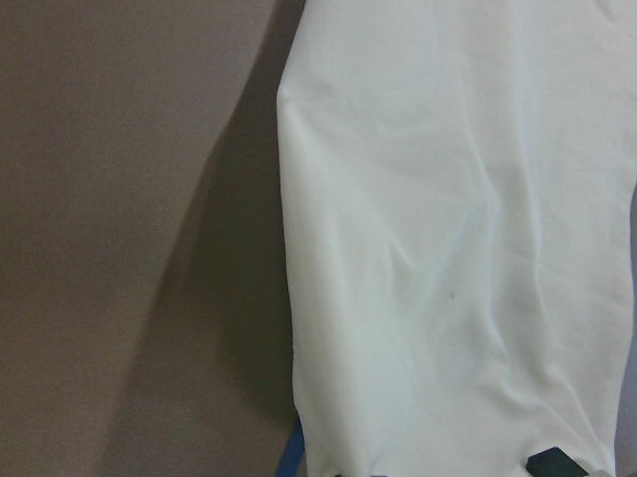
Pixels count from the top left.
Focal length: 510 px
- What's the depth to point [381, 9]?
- Roughly 23.6 centimeters.
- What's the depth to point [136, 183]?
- Roughly 18.2 centimeters.
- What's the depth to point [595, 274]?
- Roughly 35.0 centimeters.
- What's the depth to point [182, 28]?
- Roughly 19.4 centimeters.
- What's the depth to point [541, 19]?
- Roughly 32.4 centimeters.
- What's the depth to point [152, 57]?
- Roughly 18.7 centimeters.
